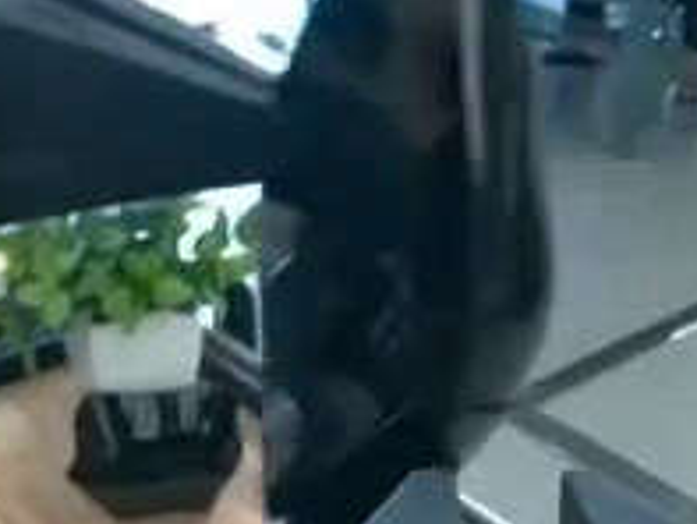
Query: Of the two, the spot at pixel (628, 391) and the spot at pixel (330, 306), which is closest to the camera? Answer in a sentence.
Result: Looking at the spot at pixel (628, 391) and the spot at pixel (330, 306), the camera sits closer to the spot at pixel (330, 306).
Query: Tell me the distance from the viewpoint to the spot at pixel (666, 270). [cm] Answer in a sentence.
Result: The camera's distance to the spot at pixel (666, 270) comes out to 285 cm.
Query: The spot at pixel (330, 454) is how far from the camera, in cm? Answer in a sentence.
Result: The spot at pixel (330, 454) appears at a camera distance of 18 cm.
Query: How far off is the spot at pixel (620, 154) from whoever took this picture, in cm? Answer in a sentence.
Result: The z-distance from the camera to the spot at pixel (620, 154) is 357 cm.
Query: What's the depth to the spot at pixel (316, 136), in cm? Answer in a sentence.
Result: The spot at pixel (316, 136) appears at a camera distance of 19 cm.
Query: Is the spot at pixel (369, 320) in excess of 10 cm from the lens? Return a boolean.
Result: true
